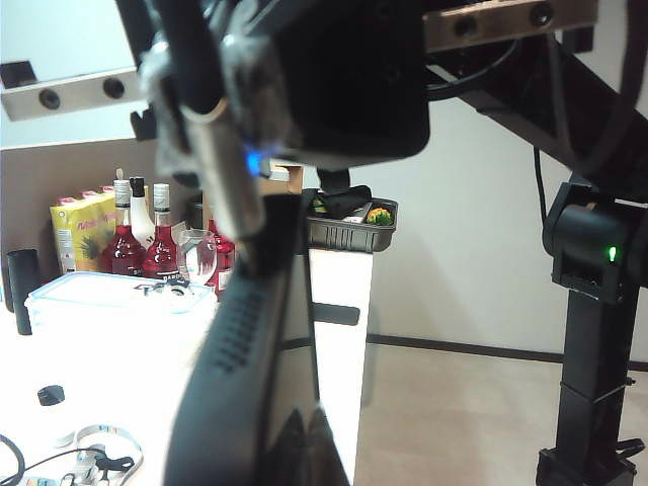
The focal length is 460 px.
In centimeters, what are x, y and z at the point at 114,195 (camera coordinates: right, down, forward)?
(-50.4, -11.1, 106.8)

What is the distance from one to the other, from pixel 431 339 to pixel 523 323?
46.4 centimetres

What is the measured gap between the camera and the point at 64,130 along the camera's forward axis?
240.3cm

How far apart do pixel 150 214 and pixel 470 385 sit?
158.1 centimetres

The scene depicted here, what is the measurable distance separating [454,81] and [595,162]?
135 millimetres

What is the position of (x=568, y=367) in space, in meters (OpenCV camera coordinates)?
(0.206, 0.108, 0.404)

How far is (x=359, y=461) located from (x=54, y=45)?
2.33 metres

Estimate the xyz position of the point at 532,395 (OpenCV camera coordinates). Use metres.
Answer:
(0.889, 0.676, 2.063)

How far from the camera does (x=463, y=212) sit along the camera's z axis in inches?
87.59

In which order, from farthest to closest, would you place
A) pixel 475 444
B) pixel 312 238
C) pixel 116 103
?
pixel 475 444
pixel 312 238
pixel 116 103

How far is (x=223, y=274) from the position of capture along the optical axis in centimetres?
107.7

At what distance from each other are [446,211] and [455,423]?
0.97 metres

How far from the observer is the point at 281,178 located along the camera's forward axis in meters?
1.23

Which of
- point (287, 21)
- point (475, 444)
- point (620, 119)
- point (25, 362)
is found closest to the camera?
point (287, 21)

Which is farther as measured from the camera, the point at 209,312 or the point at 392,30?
the point at 209,312

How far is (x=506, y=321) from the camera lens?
2341 mm

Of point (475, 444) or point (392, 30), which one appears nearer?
point (392, 30)

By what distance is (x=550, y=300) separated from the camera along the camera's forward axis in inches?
89.79

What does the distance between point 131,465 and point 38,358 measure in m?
0.36

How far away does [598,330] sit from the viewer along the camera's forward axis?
1.217 ft

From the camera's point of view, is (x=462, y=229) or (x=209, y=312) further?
(x=462, y=229)

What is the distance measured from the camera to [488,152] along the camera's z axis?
2136 mm

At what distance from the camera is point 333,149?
0.358ft
